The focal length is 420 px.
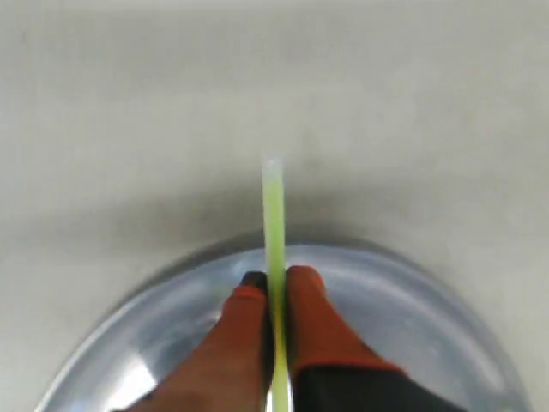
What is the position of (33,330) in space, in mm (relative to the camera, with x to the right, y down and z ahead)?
(-113, 67, 201)

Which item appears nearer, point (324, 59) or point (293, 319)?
point (293, 319)

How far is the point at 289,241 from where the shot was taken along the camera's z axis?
0.220 m

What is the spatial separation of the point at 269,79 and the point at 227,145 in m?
0.043

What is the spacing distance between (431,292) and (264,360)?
0.174 metres

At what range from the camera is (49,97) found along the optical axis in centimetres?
21.0

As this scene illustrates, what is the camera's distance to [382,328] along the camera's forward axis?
218 mm

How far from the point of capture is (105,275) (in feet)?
0.685

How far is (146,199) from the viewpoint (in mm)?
214

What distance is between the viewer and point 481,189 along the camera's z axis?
23.8 cm

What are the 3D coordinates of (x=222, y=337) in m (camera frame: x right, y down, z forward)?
(-0.010, 0.029, 0.082)

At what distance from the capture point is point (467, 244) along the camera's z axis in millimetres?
235

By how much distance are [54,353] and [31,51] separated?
0.146 meters

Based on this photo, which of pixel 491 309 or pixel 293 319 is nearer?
pixel 293 319

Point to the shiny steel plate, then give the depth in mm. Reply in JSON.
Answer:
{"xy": [412, 275], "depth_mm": 223}

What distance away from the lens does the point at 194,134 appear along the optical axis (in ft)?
0.716

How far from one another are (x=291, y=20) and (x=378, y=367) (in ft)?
0.663

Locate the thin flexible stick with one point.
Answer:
(272,205)
